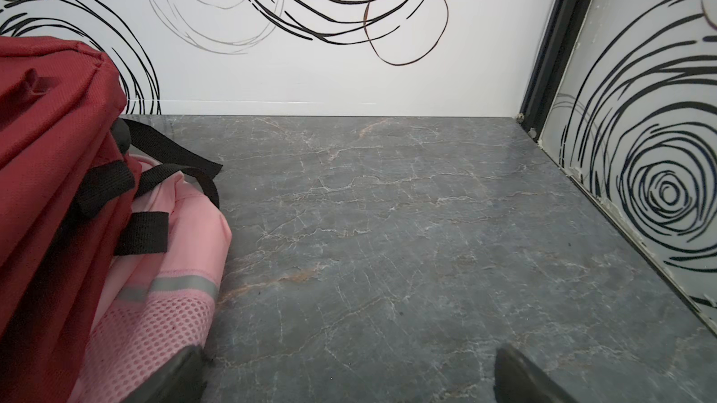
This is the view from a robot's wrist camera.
How far sideways must you move the gripper to be aligned with the red fabric at [29, 97]? 7.0 inches to the left
distance camera the red fabric at [29, 97] 6.5 inches
Is the red fabric at [29, 97] higher or lower than the gripper's aim point in the wrist camera, and by what distance? 1.6 inches up
